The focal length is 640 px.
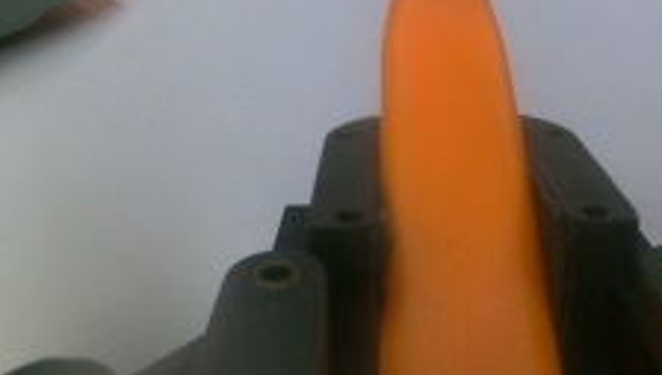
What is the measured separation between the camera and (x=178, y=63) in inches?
10.83

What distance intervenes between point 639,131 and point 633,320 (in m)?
0.156

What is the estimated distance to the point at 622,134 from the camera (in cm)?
20.7

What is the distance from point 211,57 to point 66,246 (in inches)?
3.92

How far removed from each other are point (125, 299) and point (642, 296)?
161mm

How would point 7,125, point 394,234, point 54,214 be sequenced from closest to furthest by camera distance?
point 394,234, point 54,214, point 7,125

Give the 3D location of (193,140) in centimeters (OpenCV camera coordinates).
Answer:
(-5.0, -1.8, 24.1)

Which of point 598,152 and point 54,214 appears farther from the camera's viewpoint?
point 54,214

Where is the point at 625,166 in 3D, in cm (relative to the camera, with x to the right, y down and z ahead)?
(9.4, -0.7, 19.8)

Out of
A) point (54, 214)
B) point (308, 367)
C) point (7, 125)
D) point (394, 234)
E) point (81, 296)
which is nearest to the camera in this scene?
point (308, 367)

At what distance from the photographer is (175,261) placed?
204 millimetres

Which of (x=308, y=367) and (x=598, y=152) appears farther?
(x=598, y=152)

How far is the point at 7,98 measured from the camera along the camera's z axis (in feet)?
0.910

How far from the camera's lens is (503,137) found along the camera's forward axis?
0.097 metres

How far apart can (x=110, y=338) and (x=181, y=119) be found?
0.091 meters

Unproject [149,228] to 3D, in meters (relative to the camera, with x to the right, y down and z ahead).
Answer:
(-0.058, 0.013, 0.215)

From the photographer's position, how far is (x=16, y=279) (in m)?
0.210

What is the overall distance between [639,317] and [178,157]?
7.48 inches

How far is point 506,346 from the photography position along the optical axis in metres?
0.076

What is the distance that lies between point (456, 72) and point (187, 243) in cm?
12.2

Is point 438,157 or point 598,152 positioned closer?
point 438,157

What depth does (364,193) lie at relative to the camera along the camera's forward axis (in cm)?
8.6

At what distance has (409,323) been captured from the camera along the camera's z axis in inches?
3.15
